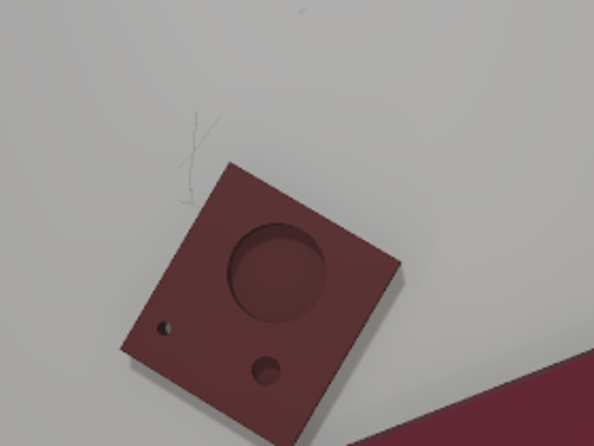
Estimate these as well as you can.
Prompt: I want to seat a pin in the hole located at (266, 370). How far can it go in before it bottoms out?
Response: 0.5 cm

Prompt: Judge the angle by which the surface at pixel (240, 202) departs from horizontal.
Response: 0°

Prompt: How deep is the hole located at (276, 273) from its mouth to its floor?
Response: 0.5 cm

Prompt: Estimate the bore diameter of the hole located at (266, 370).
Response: 0.9 cm

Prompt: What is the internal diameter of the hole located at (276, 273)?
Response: 3.2 cm

